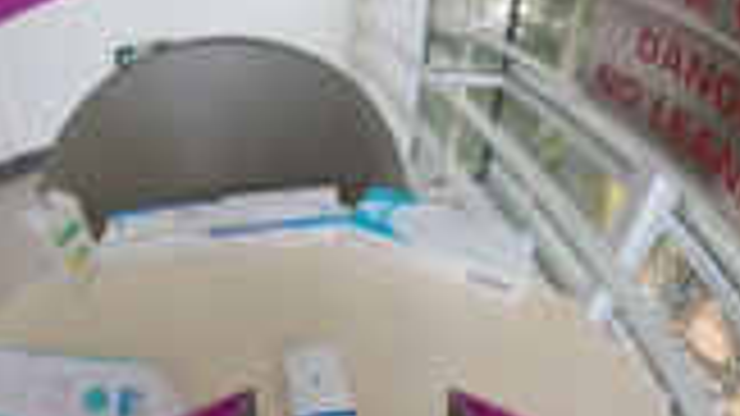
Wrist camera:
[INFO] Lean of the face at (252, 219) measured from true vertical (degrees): 89°
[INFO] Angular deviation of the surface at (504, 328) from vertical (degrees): 90°
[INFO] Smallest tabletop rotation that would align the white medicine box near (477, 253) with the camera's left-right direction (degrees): 21°
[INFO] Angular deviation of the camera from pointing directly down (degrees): 54°
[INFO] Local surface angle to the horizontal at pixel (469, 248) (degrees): 2°
